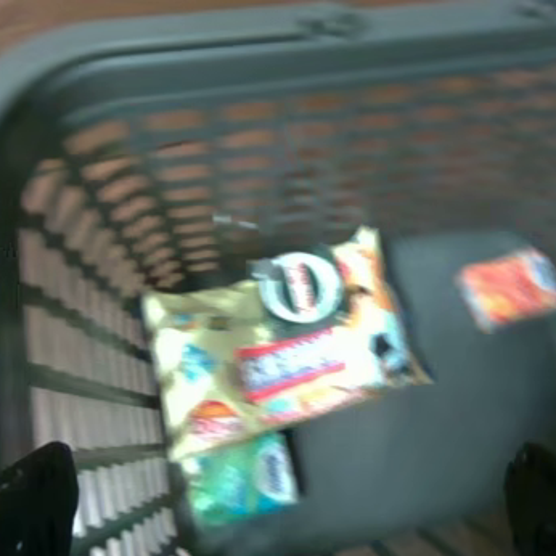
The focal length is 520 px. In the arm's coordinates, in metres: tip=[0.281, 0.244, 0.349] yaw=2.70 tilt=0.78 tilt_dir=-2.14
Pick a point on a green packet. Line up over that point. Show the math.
Green packet: pixel (240, 476)
Spot straight below the gripper: (234, 463)
Error right in the image ≈ 0.006 m
Error up in the image ≈ -0.010 m
Image right, in the arm's axes = (cos(yaw), sin(yaw)) = (cos(2.70), sin(2.70)) = (-0.904, 0.427)
Image up, in the arm's axes = (-sin(yaw), cos(yaw)) = (-0.427, -0.904)
Move = error right × image right + error up × image up = 0.006 × (-0.904, 0.427) + (-0.010) × (-0.427, -0.904) = (-0.001, 0.012) m
Target = tip + move = (0.281, 0.244) + (-0.001, 0.012) = (0.280, 0.256) m
Length of the move = √((-0.001)² + 0.012²) = 0.012 m
Lined up to begin with (within 0.02 m)? 0.012 < 0.02, so yes
